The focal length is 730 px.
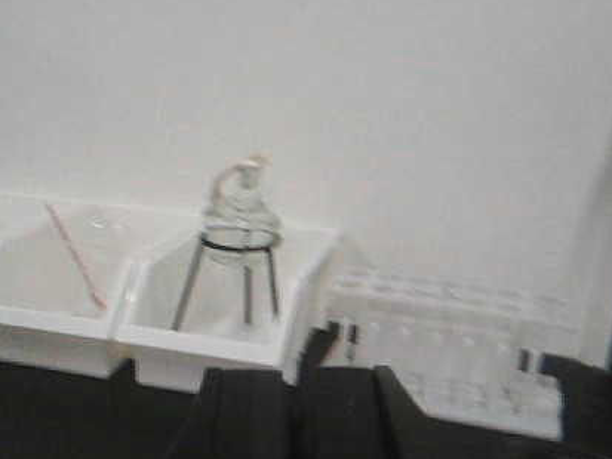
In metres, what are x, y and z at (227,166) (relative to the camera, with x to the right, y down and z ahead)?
(-0.089, -0.071, 0.826)

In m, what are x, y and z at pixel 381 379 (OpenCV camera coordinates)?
(0.011, 0.023, 0.112)

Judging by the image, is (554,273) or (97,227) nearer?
(554,273)

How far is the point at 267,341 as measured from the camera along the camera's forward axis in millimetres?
784

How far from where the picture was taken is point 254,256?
69.6 centimetres

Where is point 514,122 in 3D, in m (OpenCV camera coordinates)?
(0.208, -0.107, 0.736)

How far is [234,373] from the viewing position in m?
0.113

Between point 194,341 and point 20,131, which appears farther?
point 20,131

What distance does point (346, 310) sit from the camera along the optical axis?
0.688m

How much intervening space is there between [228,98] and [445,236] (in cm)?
27.8

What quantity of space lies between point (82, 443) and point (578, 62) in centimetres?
56.2

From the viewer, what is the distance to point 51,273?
0.780 metres

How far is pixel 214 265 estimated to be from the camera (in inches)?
29.09

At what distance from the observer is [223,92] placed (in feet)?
2.635

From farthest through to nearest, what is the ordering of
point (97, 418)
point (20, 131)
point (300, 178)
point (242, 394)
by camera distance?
point (20, 131) > point (300, 178) > point (97, 418) > point (242, 394)

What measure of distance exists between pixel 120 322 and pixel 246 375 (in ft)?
1.856

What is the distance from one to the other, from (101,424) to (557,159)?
1.630ft

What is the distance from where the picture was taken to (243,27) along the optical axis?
77.8 centimetres

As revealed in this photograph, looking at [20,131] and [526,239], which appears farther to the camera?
[20,131]

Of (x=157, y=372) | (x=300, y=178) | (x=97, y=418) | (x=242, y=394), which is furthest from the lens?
(x=300, y=178)

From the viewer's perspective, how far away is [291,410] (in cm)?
10.2

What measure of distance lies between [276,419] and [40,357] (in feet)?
2.138

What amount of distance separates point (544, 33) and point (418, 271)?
0.274m
